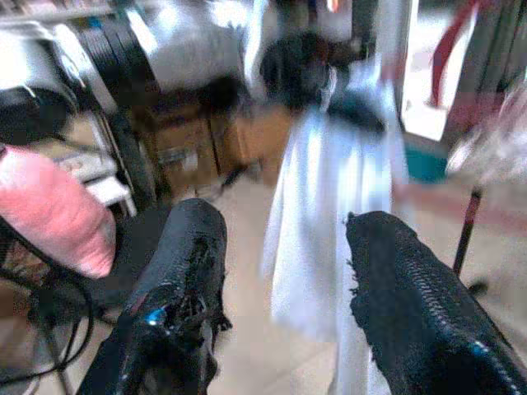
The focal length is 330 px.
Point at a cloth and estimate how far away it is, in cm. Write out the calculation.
Pixel: (52, 210)
Opposite edges: (32, 242), (78, 183)
Size in pixels = √((78 - 32)² + (242 - 183)²) = 75 px
Real size ≈ 17.2 cm
Depth = focal length · real size / size in pixels = 330 · 17.2 / 75 = 75.7 cm
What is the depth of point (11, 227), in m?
0.740
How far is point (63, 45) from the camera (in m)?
0.223
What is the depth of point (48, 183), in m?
0.774
